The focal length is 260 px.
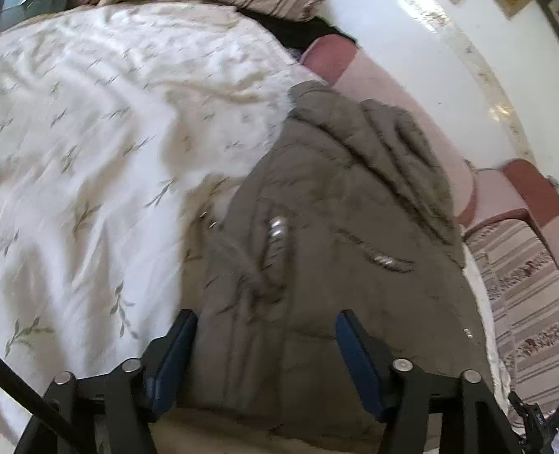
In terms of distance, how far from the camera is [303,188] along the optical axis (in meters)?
0.207

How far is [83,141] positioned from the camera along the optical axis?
13.2cm

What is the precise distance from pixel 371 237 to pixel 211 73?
307 mm

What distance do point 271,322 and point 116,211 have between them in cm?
10.5

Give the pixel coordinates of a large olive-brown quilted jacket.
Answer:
(336, 236)

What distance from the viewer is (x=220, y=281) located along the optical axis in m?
0.119

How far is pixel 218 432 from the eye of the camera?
3.53 inches

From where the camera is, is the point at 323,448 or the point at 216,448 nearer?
the point at 216,448

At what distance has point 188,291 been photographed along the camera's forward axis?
4.41 inches

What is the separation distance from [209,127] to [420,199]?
34.0 cm

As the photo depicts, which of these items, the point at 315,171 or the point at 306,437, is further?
the point at 315,171

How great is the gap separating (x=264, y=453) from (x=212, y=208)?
152mm

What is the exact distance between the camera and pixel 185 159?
17.6 centimetres

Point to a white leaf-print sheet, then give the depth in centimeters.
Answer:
[62,170], 11.1 centimeters

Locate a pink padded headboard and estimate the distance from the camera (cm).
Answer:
(394, 87), 59.9 cm

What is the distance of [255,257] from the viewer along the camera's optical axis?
5.46 inches

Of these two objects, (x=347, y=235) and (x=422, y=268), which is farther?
(x=422, y=268)

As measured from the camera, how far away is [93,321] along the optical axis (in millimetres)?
85

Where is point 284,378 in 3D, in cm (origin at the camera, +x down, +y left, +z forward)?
(7.4, -0.3, 10.9)

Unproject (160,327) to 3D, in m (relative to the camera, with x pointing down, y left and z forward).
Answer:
(0.043, 0.051, 0.096)
